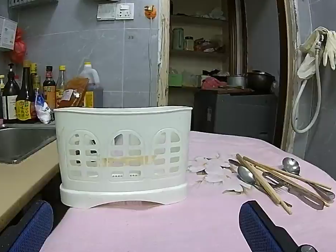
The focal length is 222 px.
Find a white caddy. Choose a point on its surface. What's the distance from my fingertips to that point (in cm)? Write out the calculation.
Where the fingertips would meet: at (143, 196), depth ≈ 13.1 cm
White caddy: at (122, 155), depth ≈ 26.9 cm
Forward = object depth - fingertip depth = 26.9 - 13.1 = 13.8 cm
Right of the fingertips ≈ -2.5 cm
Down from the fingertips ≈ -1.5 cm
Distance = √(forward² + right² + down²) = √(13.8² + (-2.5)² + (-1.5)²) = 14.1 cm
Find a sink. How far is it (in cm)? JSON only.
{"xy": [12, 144], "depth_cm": 75.2}
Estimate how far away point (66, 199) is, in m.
0.282
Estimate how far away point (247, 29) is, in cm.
177.6
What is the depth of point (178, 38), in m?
2.109
